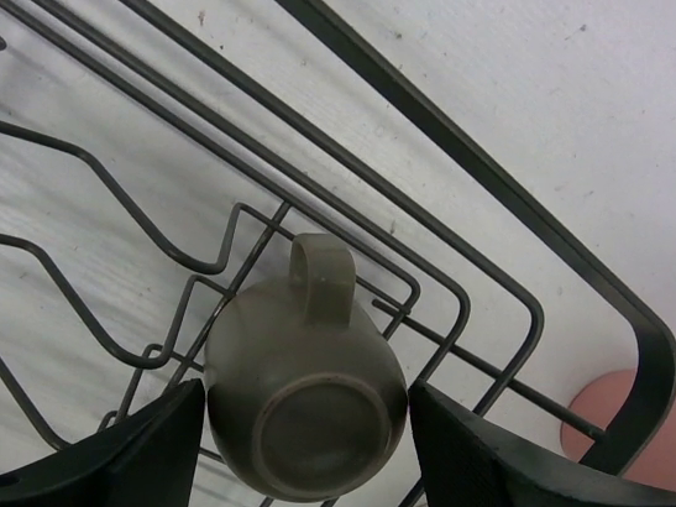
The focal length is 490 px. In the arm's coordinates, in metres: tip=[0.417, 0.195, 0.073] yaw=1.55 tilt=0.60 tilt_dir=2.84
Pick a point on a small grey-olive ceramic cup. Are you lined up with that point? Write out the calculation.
Small grey-olive ceramic cup: pixel (303, 371)
Spot straight below the gripper: (301, 363)
Error right in the image ≈ -0.005 m
Error up in the image ≈ 0.013 m
Image right, in the arm's axes = (cos(yaw), sin(yaw)) = (cos(1.55), sin(1.55)) = (0.021, 1.000)
Image up, in the arm's axes = (-sin(yaw), cos(yaw)) = (-1.000, 0.021)
Move = error right × image right + error up × image up = -0.005 × (0.021, 1.000) + 0.013 × (-1.000, 0.021) = (-0.013, -0.005) m
New position = tip + move = (0.417, 0.195) + (-0.013, -0.005) = (0.404, 0.190) m
Length of the move = √((-0.013)² + (-0.005)²) = 0.014 m
Lined up (within 0.02 m)? 0.014 < 0.02, so yes
